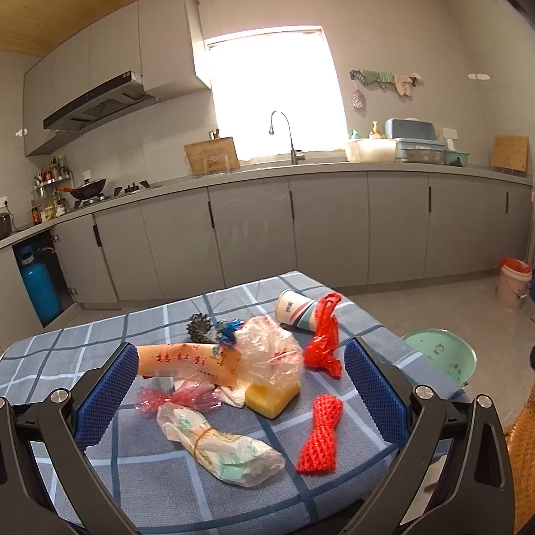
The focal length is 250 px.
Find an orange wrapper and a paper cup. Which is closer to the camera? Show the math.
Orange wrapper: pixel (213, 363), depth ≈ 32.3 cm
Paper cup: pixel (295, 309), depth ≈ 44.3 cm
Comparison: 32.3 < 44.3
Closer to the camera: orange wrapper
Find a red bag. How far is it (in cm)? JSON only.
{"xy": [318, 355], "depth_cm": 34.8}
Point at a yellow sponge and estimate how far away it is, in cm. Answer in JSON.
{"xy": [268, 402], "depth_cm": 28.8}
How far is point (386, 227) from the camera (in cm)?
122.3
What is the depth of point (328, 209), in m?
1.243
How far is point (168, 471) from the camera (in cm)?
22.4
